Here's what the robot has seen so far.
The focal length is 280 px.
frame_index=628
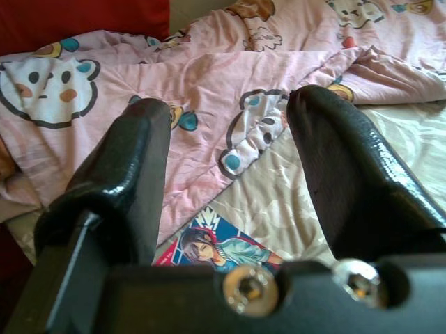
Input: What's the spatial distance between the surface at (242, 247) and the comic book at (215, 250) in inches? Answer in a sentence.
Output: As the crow flies, the surface at (242, 247) to the comic book at (215, 250) is 1.5 inches.
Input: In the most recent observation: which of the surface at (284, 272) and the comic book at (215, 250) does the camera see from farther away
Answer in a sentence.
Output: From the camera's viewpoint, the farther of the surface at (284, 272) and the comic book at (215, 250) is the comic book at (215, 250).
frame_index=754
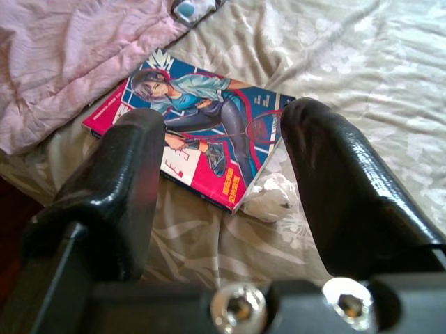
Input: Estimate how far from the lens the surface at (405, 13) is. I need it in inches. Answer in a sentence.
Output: The range from the camera to the surface at (405, 13) is 17.2 inches.
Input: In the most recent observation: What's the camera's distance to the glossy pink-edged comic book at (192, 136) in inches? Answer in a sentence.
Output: Along the camera's viewing axis, the glossy pink-edged comic book at (192, 136) is 11.9 inches out.
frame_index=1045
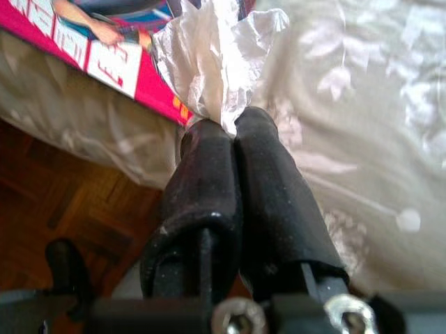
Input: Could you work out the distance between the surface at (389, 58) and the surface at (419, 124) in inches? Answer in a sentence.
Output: distance from the surface at (389, 58) to the surface at (419, 124) is roughly 2.5 inches
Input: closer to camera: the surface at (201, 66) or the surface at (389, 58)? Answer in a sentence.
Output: Weighing the surface at (201, 66) against the surface at (389, 58) for camera distance, the nearer is the surface at (201, 66).
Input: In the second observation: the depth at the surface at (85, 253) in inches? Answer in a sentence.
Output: The camera sees the surface at (85, 253) at a depth of 2.4 inches.
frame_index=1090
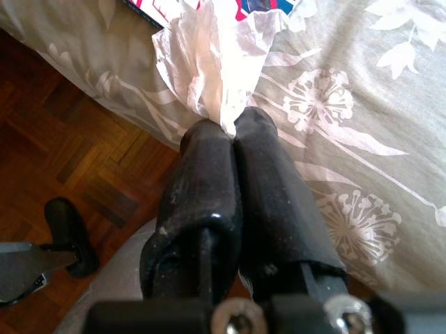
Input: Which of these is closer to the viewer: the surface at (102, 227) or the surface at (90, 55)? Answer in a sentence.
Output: Of the surface at (102, 227) and the surface at (90, 55), the one in front from the camera's view is the surface at (90, 55).
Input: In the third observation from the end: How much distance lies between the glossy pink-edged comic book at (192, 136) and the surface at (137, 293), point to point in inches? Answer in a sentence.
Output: Taking depth into account, the glossy pink-edged comic book at (192, 136) and the surface at (137, 293) are 10.2 inches apart.
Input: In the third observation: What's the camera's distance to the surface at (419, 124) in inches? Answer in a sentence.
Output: Seen from the camera, the surface at (419, 124) lies at a depth of 9.6 inches.
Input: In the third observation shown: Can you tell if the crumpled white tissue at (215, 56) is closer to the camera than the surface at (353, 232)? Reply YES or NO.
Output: YES.
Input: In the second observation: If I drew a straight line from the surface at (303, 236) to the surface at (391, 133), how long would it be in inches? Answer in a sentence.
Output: The 3D distance between the surface at (303, 236) and the surface at (391, 133) comes to 6.6 inches.
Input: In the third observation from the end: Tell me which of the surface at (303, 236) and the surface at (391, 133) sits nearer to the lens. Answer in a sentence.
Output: From the camera's viewpoint, the closer of the surface at (303, 236) and the surface at (391, 133) is the surface at (303, 236).
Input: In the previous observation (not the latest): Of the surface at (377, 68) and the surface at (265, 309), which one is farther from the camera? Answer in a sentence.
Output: From the camera's viewpoint, the farther of the surface at (265, 309) and the surface at (377, 68) is the surface at (377, 68).
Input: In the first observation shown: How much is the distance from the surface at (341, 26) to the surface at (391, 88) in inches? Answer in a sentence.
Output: The distance of the surface at (341, 26) from the surface at (391, 88) is about 11.3 inches.
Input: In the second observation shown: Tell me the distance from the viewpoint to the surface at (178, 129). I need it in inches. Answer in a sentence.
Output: The distance from the camera to the surface at (178, 129) is 12.2 inches.
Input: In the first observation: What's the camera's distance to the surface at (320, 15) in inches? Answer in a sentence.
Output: The range from the camera to the surface at (320, 15) is 31.0 inches.
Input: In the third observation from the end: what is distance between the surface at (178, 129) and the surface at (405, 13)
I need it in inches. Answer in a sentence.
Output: The surface at (178, 129) and the surface at (405, 13) sit about 16.3 inches from each other.
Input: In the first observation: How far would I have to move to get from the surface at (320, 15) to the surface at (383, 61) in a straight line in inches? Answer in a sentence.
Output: The distance from the surface at (320, 15) to the surface at (383, 61) is 11.2 inches.
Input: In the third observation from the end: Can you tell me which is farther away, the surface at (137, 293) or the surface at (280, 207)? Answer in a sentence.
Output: Between the surface at (137, 293) and the surface at (280, 207), the object deeper in the scene is the surface at (280, 207).
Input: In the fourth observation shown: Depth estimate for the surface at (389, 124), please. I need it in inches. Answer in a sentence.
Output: In camera coordinates, the surface at (389, 124) has a depth of 9.1 inches.
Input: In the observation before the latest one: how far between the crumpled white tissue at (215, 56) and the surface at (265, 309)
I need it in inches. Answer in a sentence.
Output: Measured point to point, the crumpled white tissue at (215, 56) and the surface at (265, 309) are 2.5 inches apart.
